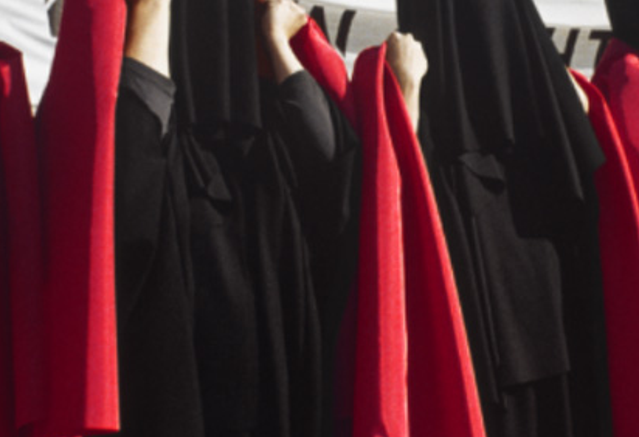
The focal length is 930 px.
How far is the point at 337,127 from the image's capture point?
2009 mm

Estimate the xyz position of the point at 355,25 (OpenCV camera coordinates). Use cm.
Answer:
(19, -98, 466)

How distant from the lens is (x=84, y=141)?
5.53ft

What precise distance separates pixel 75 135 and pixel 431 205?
28.1 inches

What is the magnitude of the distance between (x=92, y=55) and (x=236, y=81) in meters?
0.29

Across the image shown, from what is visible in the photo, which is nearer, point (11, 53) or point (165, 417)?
point (165, 417)

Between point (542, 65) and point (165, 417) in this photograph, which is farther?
point (542, 65)

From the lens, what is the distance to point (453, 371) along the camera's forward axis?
1771mm

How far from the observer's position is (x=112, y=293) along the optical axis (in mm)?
1601

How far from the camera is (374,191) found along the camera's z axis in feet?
6.12

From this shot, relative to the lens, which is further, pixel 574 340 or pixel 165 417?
pixel 574 340

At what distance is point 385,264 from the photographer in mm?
1795

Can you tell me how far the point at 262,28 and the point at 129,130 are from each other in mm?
482

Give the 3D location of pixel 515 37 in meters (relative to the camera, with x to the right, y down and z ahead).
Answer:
(0.47, -0.43, 2.17)

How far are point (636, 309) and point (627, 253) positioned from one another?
0.44 feet

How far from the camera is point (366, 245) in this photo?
6.02 feet

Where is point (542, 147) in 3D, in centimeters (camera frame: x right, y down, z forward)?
(51, -16, 209)

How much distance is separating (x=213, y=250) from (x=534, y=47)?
918 millimetres

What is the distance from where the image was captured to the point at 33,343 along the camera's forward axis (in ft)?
5.51

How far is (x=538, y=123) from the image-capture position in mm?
2092

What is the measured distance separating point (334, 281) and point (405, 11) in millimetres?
704
